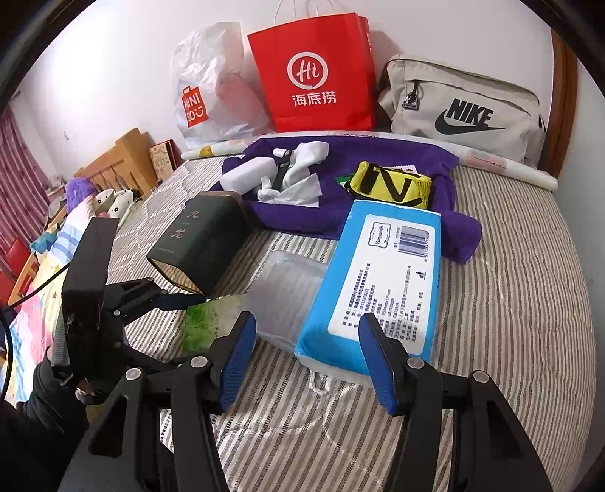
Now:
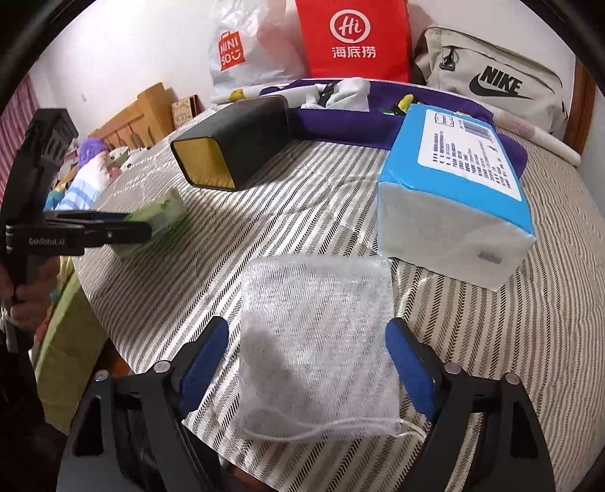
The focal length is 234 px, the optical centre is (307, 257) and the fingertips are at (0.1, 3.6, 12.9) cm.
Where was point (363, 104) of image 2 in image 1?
[315, 187]
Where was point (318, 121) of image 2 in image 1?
[273, 217]
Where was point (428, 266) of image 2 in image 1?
[350, 380]
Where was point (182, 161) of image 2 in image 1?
[158, 267]
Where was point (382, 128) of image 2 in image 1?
[329, 223]
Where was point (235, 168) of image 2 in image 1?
[202, 284]
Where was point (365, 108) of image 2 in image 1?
[316, 192]
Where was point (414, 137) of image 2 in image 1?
[338, 282]
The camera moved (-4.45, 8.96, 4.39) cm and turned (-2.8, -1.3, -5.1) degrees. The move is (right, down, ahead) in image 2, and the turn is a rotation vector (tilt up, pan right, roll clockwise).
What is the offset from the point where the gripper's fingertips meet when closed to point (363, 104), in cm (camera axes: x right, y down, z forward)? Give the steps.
In image 1: (315, 187)
Lens distortion: too large to triangulate
Depth ≈ 24.0 cm
Right of the camera ≈ 6.9 cm
Down from the camera ≈ -19.1 cm
Offset = (right, down, depth) - fingertips = (6.9, -19.1, 24.0) - (0.1, 3.6, 12.9) = (6.8, -22.7, 11.1) cm
Is that point where the fingertips would close? no
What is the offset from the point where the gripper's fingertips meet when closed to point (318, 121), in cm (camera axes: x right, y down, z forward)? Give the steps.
In image 1: (273, 217)
Lens distortion: too large to triangulate
Depth ≈ 23.5 cm
Right of the camera ≈ 1.3 cm
Down from the camera ≈ -15.7 cm
Offset = (right, down, depth) - fingertips = (1.3, -15.7, 23.5) - (0.1, 3.6, 12.9) = (1.2, -19.3, 10.6) cm
Is that point where the fingertips would close? no
